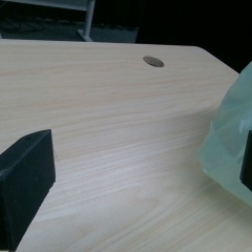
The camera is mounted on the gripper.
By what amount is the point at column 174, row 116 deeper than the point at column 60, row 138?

98 mm

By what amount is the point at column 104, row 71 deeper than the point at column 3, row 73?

83 mm

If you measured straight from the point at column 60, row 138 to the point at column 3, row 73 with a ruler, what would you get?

146 mm

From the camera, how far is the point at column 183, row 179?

270 mm

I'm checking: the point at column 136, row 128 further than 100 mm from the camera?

yes

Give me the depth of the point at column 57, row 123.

283 mm

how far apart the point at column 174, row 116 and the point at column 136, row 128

82 mm

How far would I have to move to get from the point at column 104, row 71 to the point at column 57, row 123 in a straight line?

165 mm

